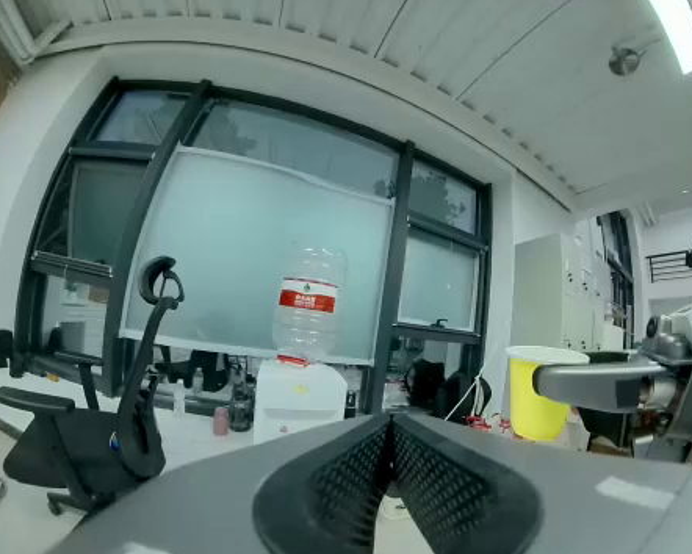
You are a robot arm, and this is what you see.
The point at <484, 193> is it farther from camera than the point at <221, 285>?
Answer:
yep
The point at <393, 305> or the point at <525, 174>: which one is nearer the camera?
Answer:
point at <393, 305>
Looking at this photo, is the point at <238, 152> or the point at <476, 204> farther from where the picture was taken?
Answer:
point at <476, 204>
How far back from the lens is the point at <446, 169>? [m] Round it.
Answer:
1.9
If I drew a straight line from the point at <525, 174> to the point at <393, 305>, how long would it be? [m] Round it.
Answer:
1.9
